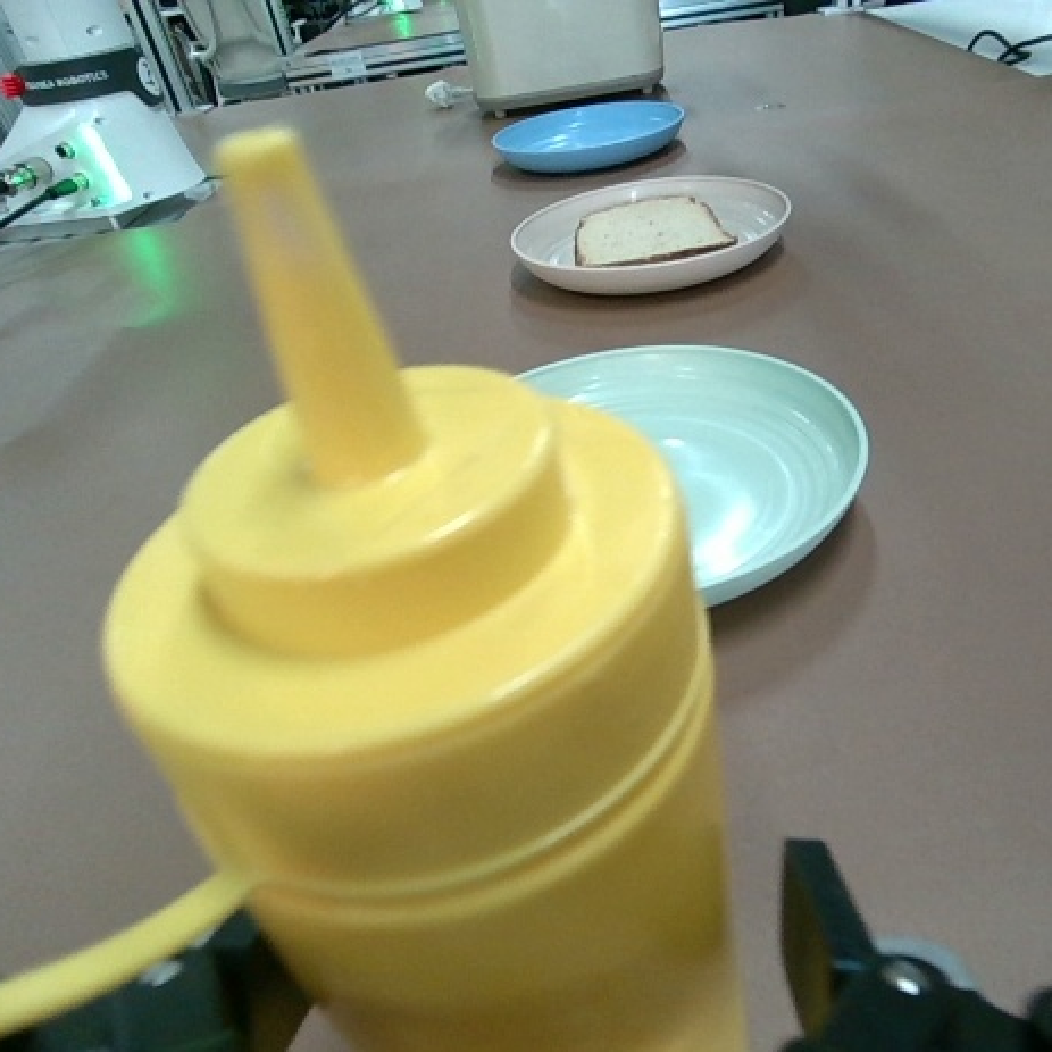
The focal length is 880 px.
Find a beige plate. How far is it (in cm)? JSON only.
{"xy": [553, 244], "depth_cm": 64.4}
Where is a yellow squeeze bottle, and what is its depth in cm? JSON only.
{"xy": [444, 748], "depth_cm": 7.0}
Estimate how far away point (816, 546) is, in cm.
32.3
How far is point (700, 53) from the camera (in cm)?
131.1
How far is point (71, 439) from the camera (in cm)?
51.3
